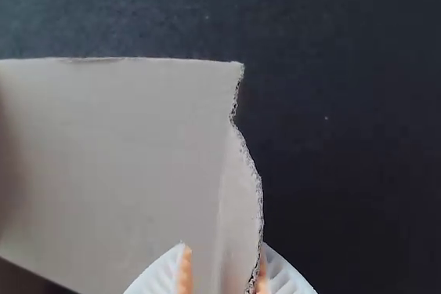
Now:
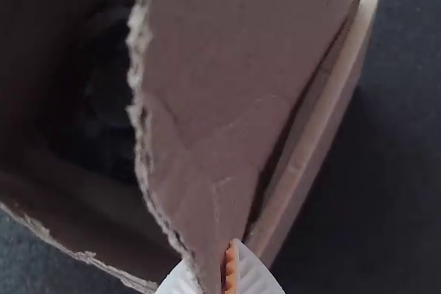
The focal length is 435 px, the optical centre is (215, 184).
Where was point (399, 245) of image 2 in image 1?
out of view
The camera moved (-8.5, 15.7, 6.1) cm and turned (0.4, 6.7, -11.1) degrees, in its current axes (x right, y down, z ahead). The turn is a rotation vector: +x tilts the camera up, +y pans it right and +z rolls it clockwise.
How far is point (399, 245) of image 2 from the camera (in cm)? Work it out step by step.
In image 1: out of view, so can't triangulate
Depth by eye: about 19.7 cm
